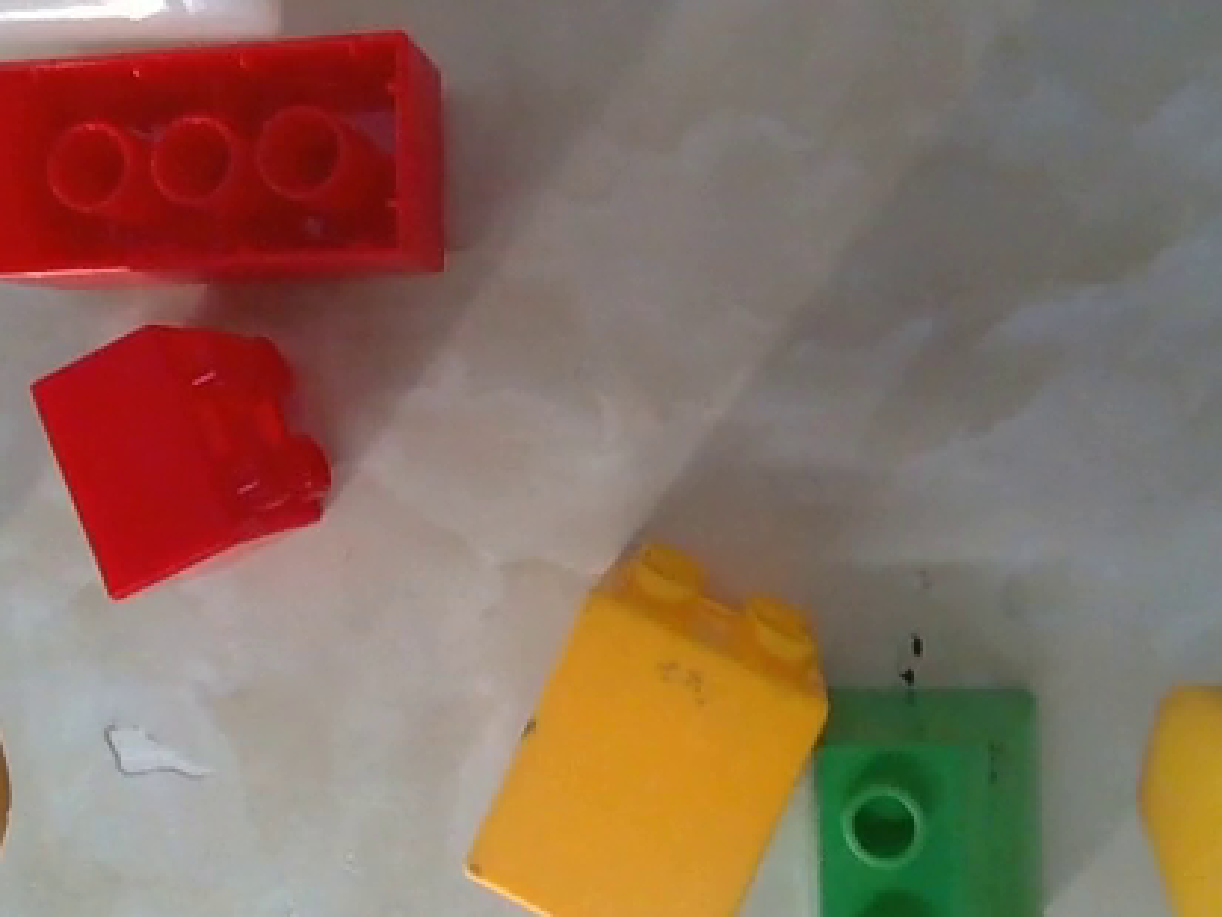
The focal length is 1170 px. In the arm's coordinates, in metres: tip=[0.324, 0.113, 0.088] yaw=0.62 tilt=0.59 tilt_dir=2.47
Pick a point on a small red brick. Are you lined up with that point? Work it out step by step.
Small red brick: pixel (181, 457)
Spot straight below the gripper: (644, 644)
Gap right in the picture ≈ -0.060 m
Gap up in the picture ≈ 0.022 m
Picture right, in the arm's axes = (cos(yaw), sin(yaw)) = (cos(0.62), sin(0.62)) = (0.814, 0.581)
Picture up, in the arm's axes = (-sin(yaw), cos(yaw)) = (-0.581, 0.814)
Move = gap right × picture right + gap up × picture up = -0.060 × (0.814, 0.581) + 0.022 × (-0.581, 0.814) = (-0.062, -0.017) m
Goal = tip + move = (0.324, 0.113) + (-0.062, -0.017) = (0.262, 0.096) m
Length of the move = √((-0.062)² + (-0.017)²) = 0.064 m
Lined up (within 0.02 m)? 0.064 ≥ 0.02, so no
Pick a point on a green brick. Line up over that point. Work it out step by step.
Green brick: pixel (924, 859)
Spot straight below the gripper: (644, 644)
Gap right in the picture ≈ 0.032 m
Gap up in the picture ≈ -0.024 m
Picture right, in the arm's axes = (cos(yaw), sin(yaw)) = (cos(0.62), sin(0.62)) = (0.814, 0.581)
Picture up, in the arm's axes = (-sin(yaw), cos(yaw)) = (-0.581, 0.814)
Move = gap right × picture right + gap up × picture up = 0.032 × (0.814, 0.581) + (-0.024) × (-0.581, 0.814) = (0.040, -0.001) m
Goal = tip + move = (0.324, 0.113) + (0.040, -0.001) = (0.364, 0.112) m
Length of the move = √(0.040² + (-0.001)²) = 0.040 m
Lined up before the move (within 0.02 m)? 0.040 ≥ 0.02, so no
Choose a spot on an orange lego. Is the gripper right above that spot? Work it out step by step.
Orange lego: pixel (643, 800)
Spot straight below the gripper: (644, 644)
Gap right in the picture ≈ -0.001 m
Gap up in the picture ≈ -0.018 m
Picture right, in the arm's axes = (cos(yaw), sin(yaw)) = (cos(0.62), sin(0.62)) = (0.814, 0.581)
Picture up, in the arm's axes = (-sin(yaw), cos(yaw)) = (-0.581, 0.814)
Move = gap right × picture right + gap up × picture up = -0.001 × (0.814, 0.581) + (-0.018) × (-0.581, 0.814) = (0.010, -0.015) m
Goal = tip + move = (0.324, 0.113) + (0.010, -0.015) = (0.334, 0.098) m
Length of the move = √(0.010² + (-0.015)²) = 0.018 m
Lined up (within 0.02 m)? 0.018 < 0.02, so yes
